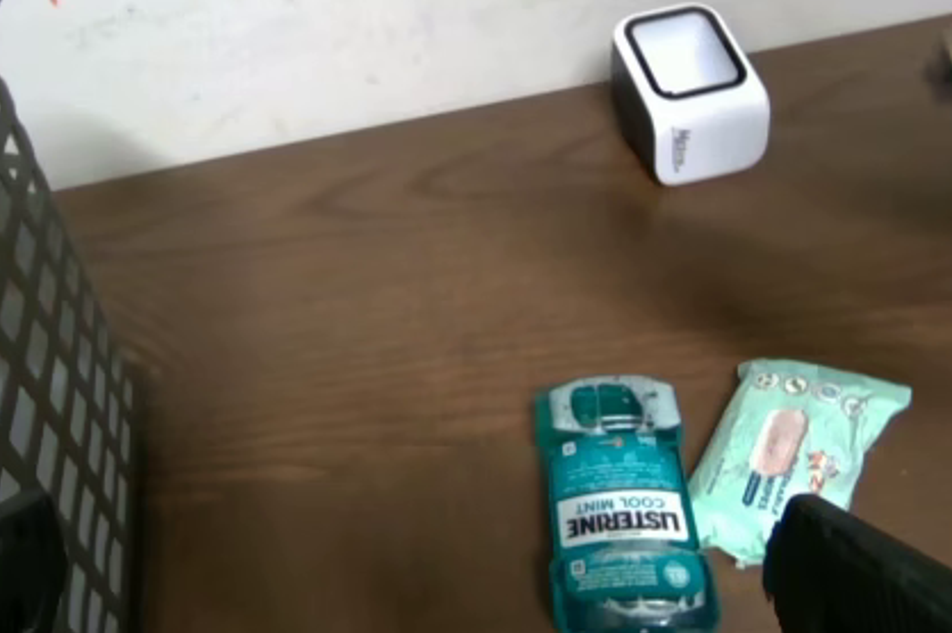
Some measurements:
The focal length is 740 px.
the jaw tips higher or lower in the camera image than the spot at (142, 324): Lower
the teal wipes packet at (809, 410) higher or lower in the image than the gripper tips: Higher
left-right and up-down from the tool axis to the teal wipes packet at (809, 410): Right 20.3 centimeters, down 15.4 centimeters
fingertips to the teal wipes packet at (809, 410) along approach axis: 23.4 centimeters
